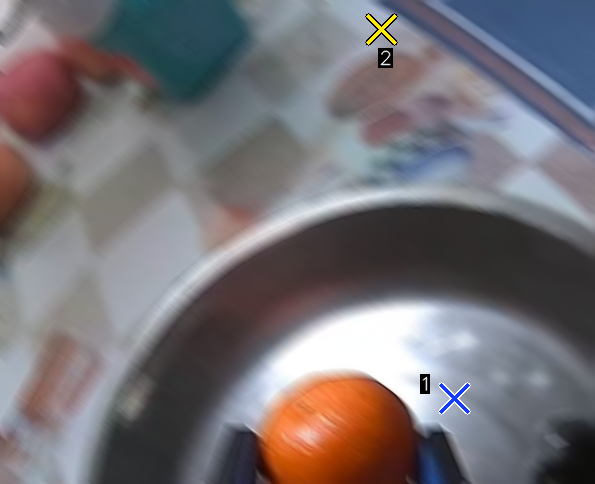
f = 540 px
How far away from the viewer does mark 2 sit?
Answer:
Approximately 28.5 cm
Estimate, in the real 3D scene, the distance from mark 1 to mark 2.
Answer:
Approximately 20.6 cm
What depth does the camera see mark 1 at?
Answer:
Approximately 17.7 cm
